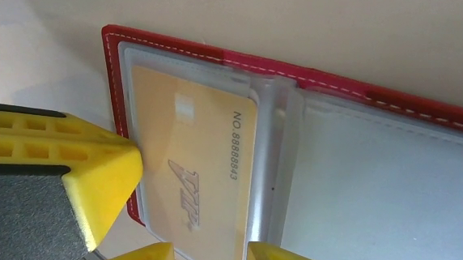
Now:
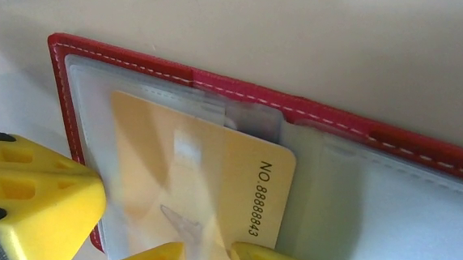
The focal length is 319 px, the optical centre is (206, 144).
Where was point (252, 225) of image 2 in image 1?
moved
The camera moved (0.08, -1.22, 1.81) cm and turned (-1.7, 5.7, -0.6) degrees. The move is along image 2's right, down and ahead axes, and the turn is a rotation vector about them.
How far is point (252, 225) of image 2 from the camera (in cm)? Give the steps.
In image 1: it moved, so can't triangulate
Estimated depth ≈ 8.6 cm
